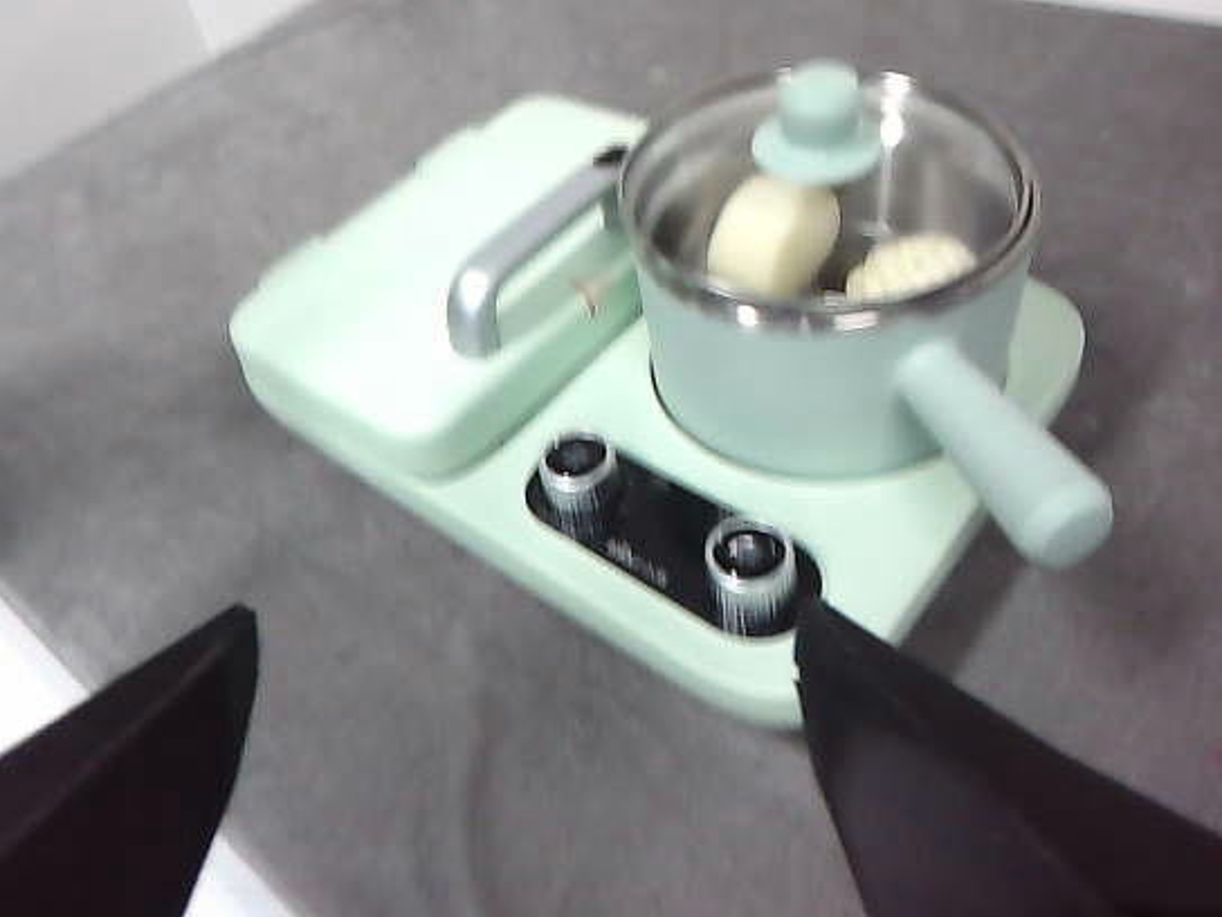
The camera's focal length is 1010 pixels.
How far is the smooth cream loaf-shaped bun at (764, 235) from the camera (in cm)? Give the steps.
Physical size ≈ 5.0 cm
Endpoints: (715, 225), (829, 249)
Size in the image = √((829 - 715)² + (249 - 225)²) = 116 px
Distance = focal length · physical size / size in the image = 1010 · 5.0 / 116 = 43.5 cm
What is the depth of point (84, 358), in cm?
66.5
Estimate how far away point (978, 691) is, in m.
0.397
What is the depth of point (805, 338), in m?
0.364
